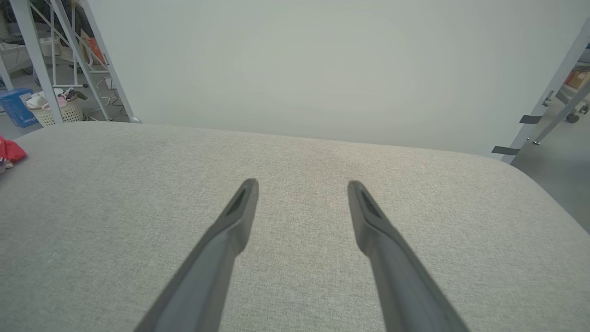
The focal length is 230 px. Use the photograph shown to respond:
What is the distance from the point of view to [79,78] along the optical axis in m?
1.890

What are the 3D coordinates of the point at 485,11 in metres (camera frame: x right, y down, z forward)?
(0.383, -0.306, 0.428)

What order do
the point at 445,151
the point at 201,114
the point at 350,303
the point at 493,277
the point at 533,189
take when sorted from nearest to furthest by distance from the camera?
the point at 350,303
the point at 493,277
the point at 533,189
the point at 445,151
the point at 201,114

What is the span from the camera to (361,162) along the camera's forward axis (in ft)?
1.280

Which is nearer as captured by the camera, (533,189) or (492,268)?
(492,268)

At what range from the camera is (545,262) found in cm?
24.1

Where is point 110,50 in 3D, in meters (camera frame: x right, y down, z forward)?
(-0.554, -0.347, 0.660)

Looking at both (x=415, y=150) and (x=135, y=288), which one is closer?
(x=135, y=288)

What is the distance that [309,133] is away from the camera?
0.681 metres

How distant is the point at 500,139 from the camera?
1.883 feet

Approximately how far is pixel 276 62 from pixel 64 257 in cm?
54.3

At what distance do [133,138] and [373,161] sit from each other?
0.456 meters

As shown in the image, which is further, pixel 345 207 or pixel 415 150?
pixel 415 150

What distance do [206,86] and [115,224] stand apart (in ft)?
1.649

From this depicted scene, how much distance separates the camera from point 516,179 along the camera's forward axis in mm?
375

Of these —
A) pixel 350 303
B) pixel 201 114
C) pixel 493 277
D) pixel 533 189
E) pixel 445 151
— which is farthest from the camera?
pixel 201 114

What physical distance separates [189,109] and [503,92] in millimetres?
852

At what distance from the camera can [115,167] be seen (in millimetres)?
353

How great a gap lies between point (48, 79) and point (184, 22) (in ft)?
2.860

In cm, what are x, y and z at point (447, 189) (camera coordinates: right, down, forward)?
(23.0, 3.6, 33.5)

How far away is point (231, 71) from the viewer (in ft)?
2.029

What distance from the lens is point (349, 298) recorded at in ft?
0.678
